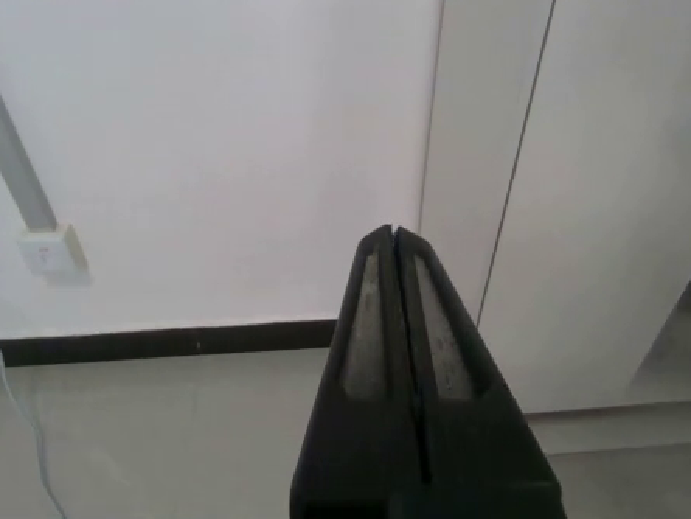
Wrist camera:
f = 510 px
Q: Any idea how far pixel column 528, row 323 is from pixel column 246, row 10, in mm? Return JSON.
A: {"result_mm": 448}
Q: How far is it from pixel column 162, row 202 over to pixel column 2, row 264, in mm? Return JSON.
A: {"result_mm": 245}
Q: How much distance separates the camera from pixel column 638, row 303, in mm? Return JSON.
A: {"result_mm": 533}
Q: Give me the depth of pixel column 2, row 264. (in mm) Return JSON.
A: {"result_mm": 694}
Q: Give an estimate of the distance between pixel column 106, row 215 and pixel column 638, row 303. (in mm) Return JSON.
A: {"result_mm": 646}
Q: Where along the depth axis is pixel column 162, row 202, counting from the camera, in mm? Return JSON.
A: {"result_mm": 663}
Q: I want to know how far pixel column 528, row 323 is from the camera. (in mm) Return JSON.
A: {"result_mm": 535}
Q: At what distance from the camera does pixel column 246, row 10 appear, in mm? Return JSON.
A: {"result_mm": 542}
